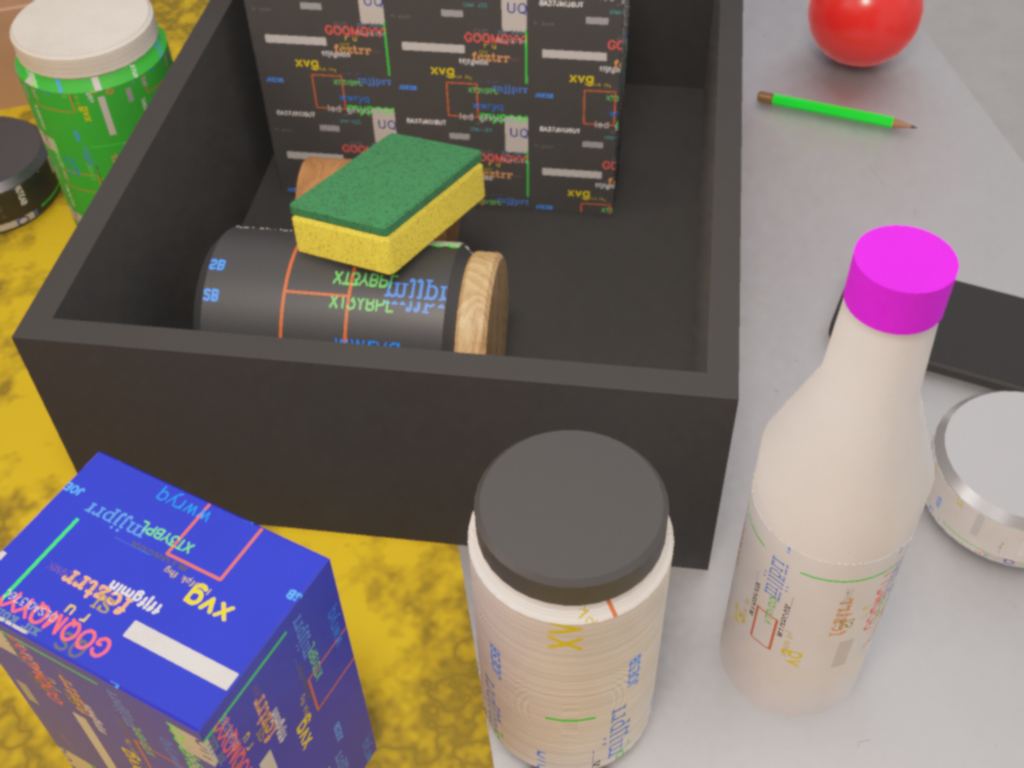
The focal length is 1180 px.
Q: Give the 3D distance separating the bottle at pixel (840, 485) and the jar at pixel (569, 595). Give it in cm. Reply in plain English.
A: The actual distance between the bottle at pixel (840, 485) and the jar at pixel (569, 595) is close to 10cm.
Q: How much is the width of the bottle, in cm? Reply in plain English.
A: The true width of the bottle is 6cm.
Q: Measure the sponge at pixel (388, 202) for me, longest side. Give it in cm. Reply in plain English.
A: The object referred to as the sponge at pixel (388, 202) is roughly 9cm long.
